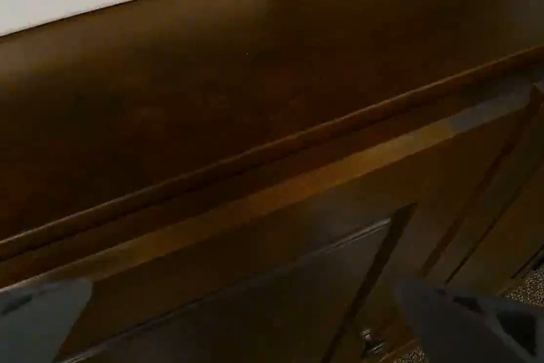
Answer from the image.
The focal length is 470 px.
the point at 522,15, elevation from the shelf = 0.0 cm
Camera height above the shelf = 14.8 cm
